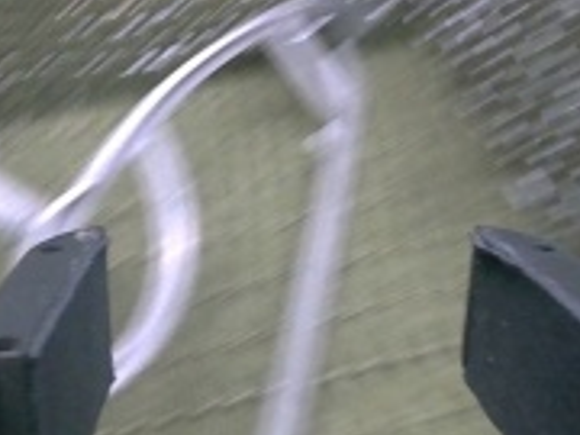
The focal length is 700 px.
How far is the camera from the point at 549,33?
0.871 ft

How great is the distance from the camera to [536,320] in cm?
8.9

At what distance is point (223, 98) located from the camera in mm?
349

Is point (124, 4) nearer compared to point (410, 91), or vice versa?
point (124, 4)

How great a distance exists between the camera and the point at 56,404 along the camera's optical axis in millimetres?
75

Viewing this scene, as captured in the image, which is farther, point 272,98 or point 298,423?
point 272,98

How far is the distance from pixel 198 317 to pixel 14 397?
211 mm

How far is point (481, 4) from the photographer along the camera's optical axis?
1.000 ft

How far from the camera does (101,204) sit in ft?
1.01

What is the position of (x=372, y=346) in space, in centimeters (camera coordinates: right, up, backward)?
(3.1, -5.0, -27.4)

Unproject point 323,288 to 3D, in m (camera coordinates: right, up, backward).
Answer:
(0.013, -0.029, -0.288)

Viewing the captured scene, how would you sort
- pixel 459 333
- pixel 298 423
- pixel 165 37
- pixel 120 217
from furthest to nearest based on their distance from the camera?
1. pixel 165 37
2. pixel 120 217
3. pixel 459 333
4. pixel 298 423

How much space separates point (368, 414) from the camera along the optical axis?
25.8 centimetres

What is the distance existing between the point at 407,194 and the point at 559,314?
0.24 meters

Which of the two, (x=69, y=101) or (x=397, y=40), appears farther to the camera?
(x=397, y=40)

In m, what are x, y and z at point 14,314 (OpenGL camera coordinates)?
(-0.031, -0.011, -0.077)

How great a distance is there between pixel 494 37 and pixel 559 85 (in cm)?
4.5

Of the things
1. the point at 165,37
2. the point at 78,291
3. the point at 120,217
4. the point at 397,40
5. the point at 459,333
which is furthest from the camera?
the point at 397,40

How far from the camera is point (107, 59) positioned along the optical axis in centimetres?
34.0

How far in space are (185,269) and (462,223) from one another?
0.399 feet

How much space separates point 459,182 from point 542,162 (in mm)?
46

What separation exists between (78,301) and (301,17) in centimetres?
27.7

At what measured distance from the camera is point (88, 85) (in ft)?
1.14
